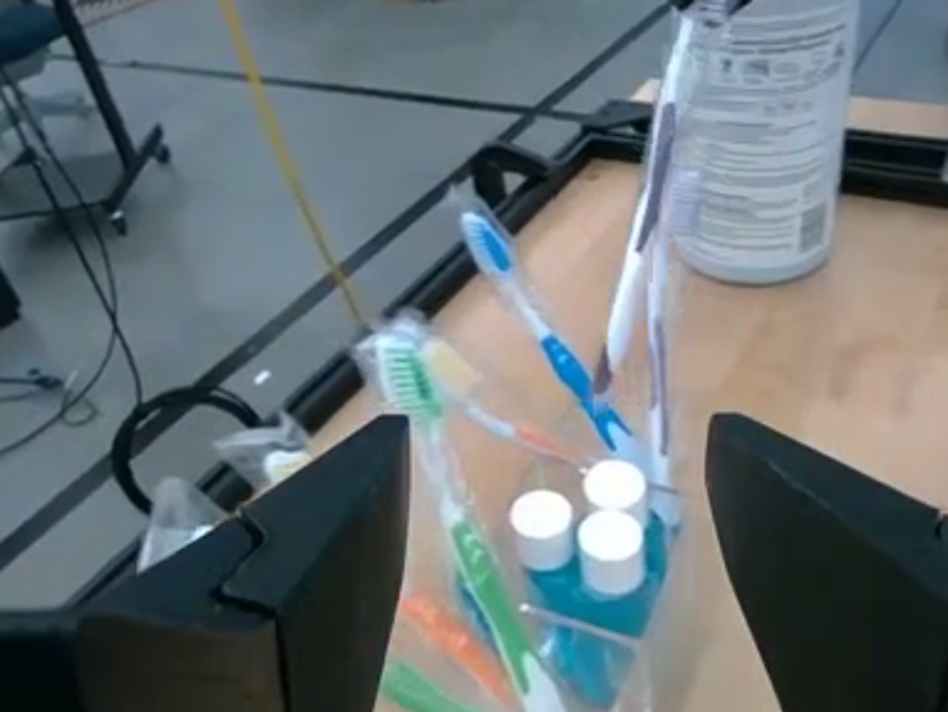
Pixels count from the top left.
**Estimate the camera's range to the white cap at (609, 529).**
around 282 mm

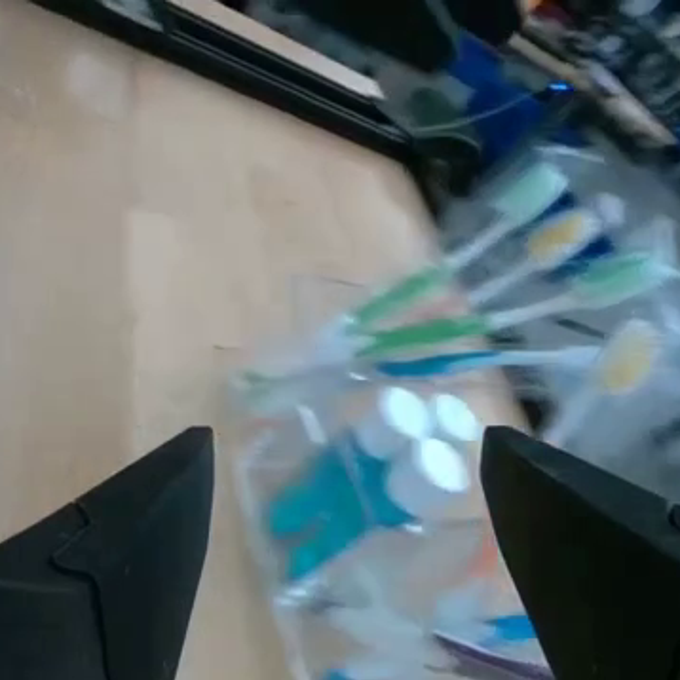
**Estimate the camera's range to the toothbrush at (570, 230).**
around 255 mm

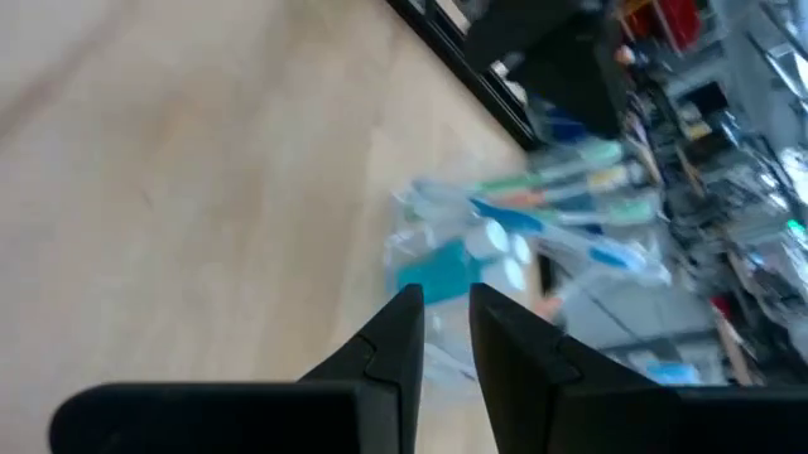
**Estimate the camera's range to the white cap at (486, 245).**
around 269 mm

